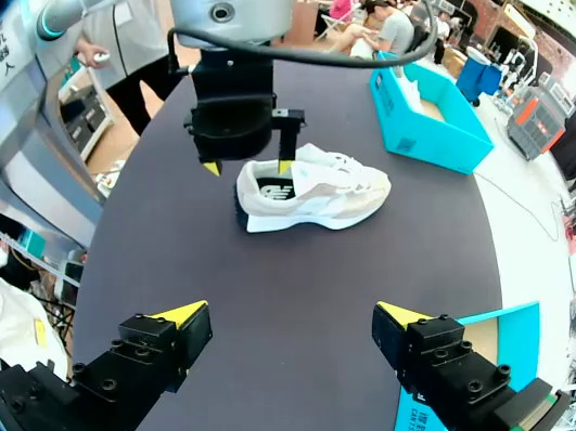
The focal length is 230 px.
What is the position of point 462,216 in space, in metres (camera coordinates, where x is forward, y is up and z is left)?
(0.455, 0.003, -0.440)

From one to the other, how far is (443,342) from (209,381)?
0.35 metres

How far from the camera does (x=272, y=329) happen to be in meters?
0.33

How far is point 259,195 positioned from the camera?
33.0cm

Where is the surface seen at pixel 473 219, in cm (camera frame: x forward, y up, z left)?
(45.4, -0.5, -48.5)

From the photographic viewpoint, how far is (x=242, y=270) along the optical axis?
0.37 metres

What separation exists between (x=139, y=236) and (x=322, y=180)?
0.36m

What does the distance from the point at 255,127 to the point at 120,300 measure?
389 mm

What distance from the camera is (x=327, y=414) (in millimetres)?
259

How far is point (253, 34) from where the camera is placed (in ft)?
0.39

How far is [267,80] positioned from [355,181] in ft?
0.79

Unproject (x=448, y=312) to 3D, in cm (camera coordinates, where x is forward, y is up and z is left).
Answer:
(34.5, -19.3, -32.2)

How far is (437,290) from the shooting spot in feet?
1.20

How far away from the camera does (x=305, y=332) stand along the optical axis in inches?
12.83

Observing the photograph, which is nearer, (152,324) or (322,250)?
(152,324)

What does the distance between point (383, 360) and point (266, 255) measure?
27.7 centimetres

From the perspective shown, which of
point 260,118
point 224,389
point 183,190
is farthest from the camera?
point 183,190

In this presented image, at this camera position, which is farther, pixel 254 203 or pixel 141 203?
pixel 141 203

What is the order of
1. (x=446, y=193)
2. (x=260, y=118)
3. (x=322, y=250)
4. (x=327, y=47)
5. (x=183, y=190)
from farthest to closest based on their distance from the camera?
1. (x=327, y=47)
2. (x=446, y=193)
3. (x=183, y=190)
4. (x=322, y=250)
5. (x=260, y=118)

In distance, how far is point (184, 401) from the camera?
0.25 metres

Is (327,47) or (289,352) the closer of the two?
(289,352)

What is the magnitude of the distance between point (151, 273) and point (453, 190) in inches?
28.43

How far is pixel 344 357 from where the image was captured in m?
0.31
